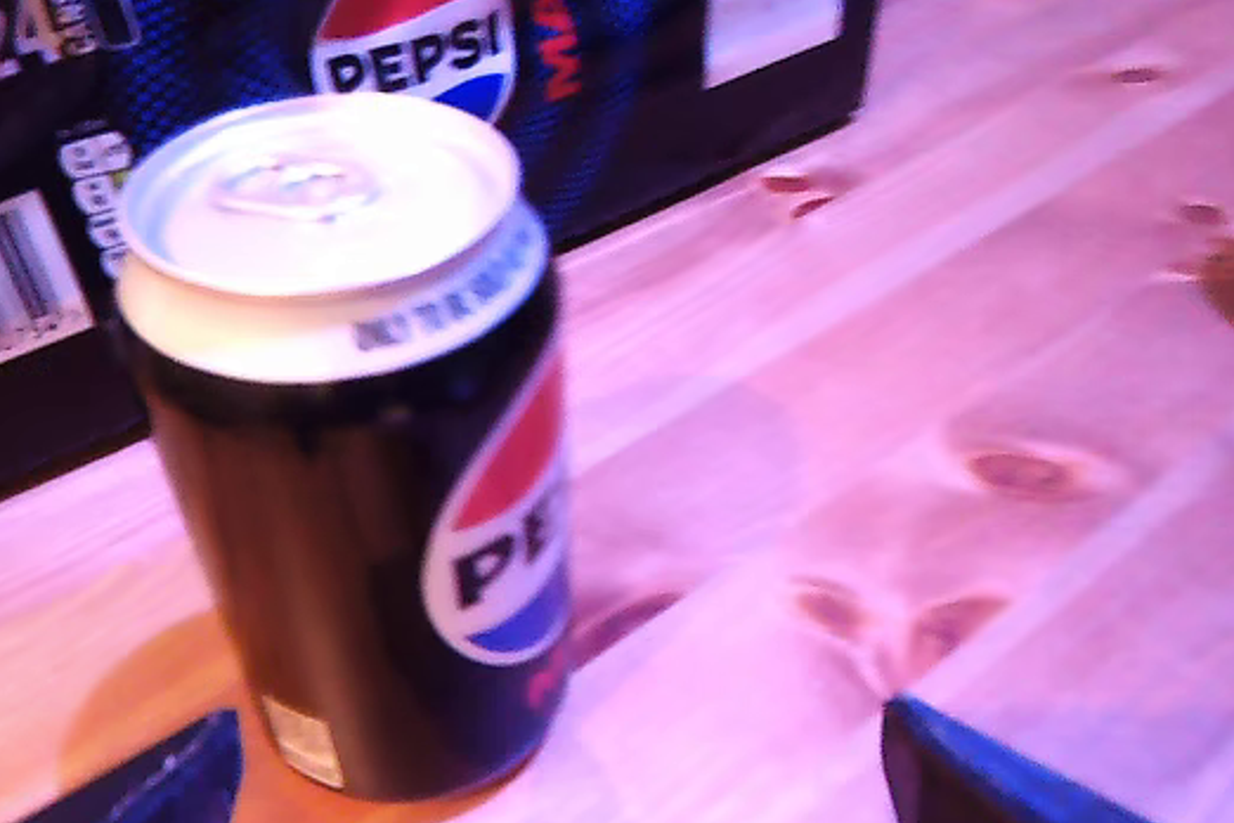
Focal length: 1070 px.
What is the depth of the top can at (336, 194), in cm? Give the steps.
Real span ≈ 5.2 cm
Edges: (123, 212), (519, 179)
Span in the image = √((519 - 123)² + (212 - 179)²) = 397 px
Distance = focal length · real span / span in the image = 1070 · 5.2 / 397 = 14.0 cm
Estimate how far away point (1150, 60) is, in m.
0.424
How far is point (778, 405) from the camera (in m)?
0.284
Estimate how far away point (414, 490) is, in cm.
14.5
